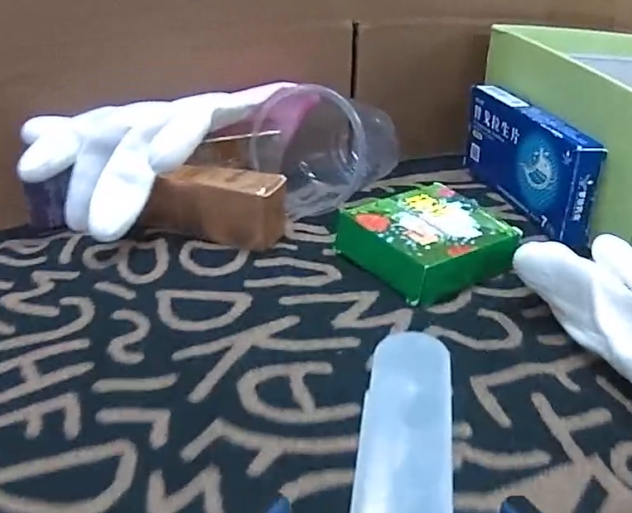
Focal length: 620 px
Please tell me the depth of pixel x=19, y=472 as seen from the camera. 17.6 cm or so.
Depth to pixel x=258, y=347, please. About 22.9 cm from the camera.
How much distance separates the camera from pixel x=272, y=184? Its depth is about 28.3 cm.
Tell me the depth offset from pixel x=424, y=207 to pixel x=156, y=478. Approximately -11.1 cm.
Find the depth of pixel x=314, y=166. 34.0 cm from the camera.
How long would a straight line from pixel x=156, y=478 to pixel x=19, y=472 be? ~4.9 cm
